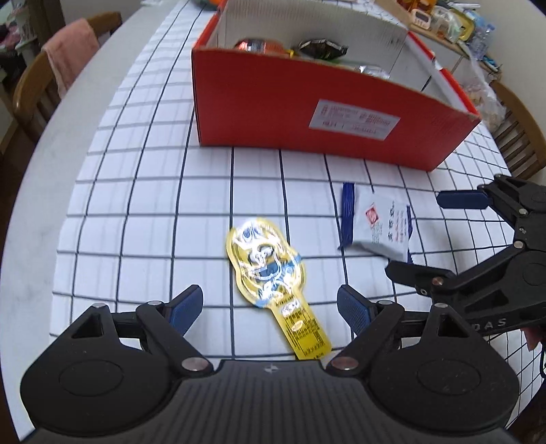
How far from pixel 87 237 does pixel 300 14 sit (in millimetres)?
383

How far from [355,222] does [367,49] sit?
0.305 meters

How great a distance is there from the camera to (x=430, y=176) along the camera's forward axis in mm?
275

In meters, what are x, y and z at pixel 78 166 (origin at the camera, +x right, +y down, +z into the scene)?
(-0.211, -0.066, 0.217)

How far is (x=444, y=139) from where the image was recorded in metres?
0.214

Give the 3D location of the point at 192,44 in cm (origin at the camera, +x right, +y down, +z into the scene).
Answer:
(-13.1, -30.5, 33.4)

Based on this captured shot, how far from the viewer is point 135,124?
0.813 ft

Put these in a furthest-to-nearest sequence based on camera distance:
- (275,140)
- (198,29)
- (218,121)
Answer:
(198,29) → (275,140) → (218,121)

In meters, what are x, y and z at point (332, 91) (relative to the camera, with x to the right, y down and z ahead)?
(0.049, -0.107, 0.176)

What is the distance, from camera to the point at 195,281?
19.1 centimetres

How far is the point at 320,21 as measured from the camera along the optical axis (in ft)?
0.904

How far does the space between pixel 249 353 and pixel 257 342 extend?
0.035 ft

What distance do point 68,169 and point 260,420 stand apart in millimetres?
302

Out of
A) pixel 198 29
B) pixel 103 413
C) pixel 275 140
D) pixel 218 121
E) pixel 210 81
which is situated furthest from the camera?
pixel 198 29

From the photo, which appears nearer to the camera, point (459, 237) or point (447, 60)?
point (459, 237)

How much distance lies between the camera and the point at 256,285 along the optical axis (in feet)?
0.610

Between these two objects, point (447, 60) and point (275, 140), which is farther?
point (447, 60)

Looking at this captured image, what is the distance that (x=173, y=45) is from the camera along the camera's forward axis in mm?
331

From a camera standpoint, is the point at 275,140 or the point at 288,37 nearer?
the point at 275,140

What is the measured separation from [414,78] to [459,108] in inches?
4.52

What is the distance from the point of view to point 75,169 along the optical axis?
0.707ft

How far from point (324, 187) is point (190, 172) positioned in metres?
0.128

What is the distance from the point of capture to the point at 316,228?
22.3cm
